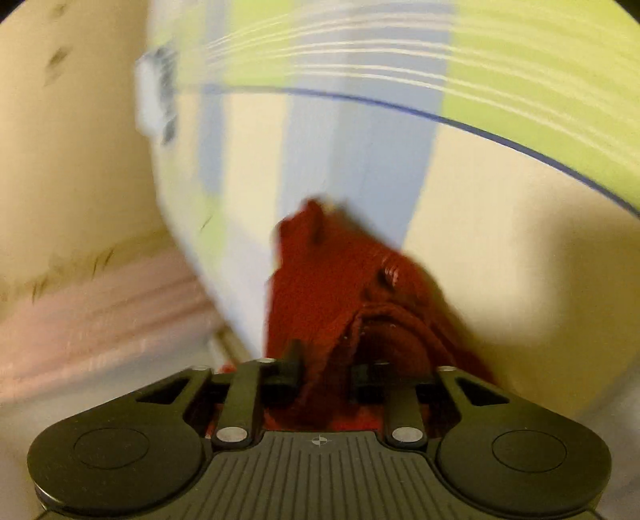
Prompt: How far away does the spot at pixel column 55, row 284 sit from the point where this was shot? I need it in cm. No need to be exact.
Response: 122 cm.

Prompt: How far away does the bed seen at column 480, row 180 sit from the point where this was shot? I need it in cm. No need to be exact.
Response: 13 cm.

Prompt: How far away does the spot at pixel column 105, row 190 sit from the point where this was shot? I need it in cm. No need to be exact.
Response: 126 cm.

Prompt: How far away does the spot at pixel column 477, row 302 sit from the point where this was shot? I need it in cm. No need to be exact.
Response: 15 cm.

